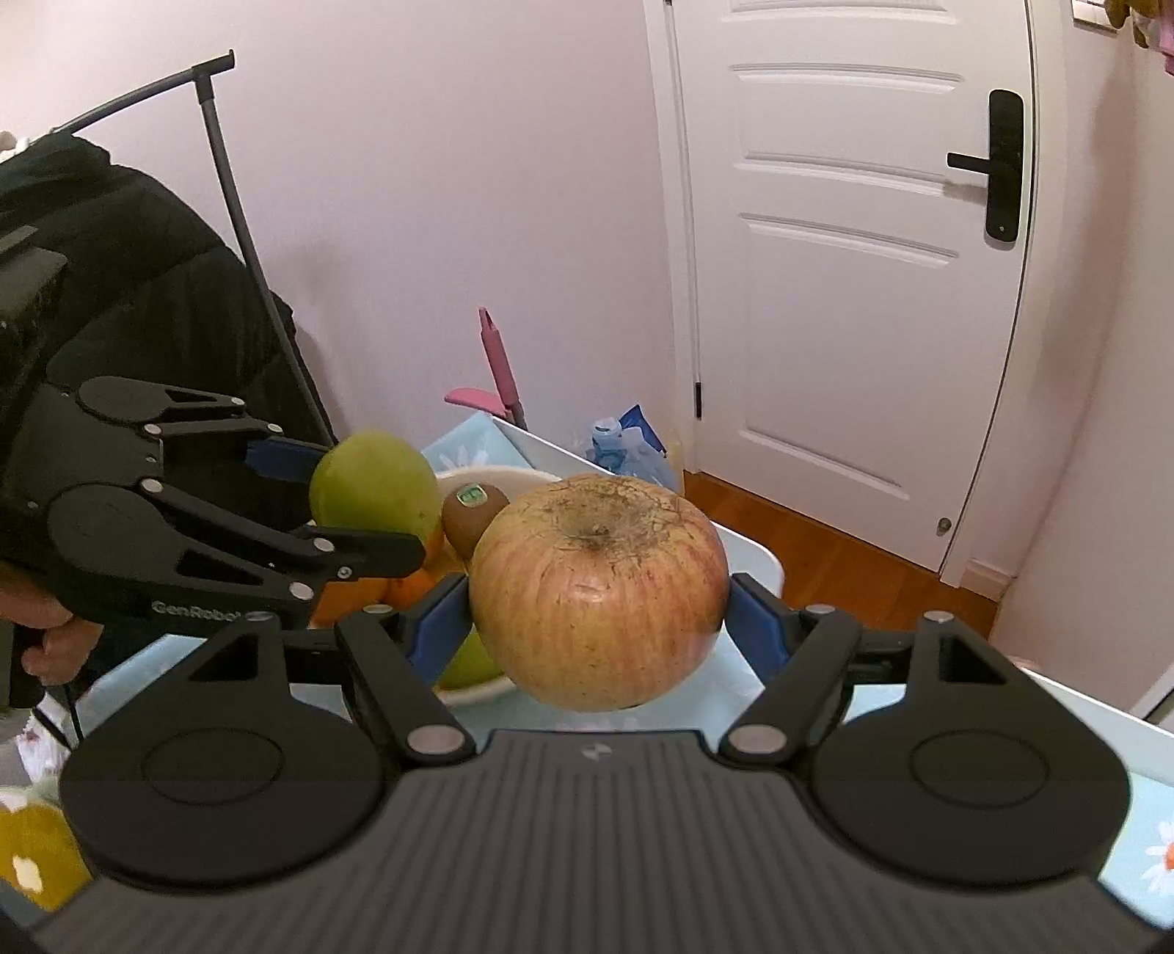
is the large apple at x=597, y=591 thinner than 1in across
no
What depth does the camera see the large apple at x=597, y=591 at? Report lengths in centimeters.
11
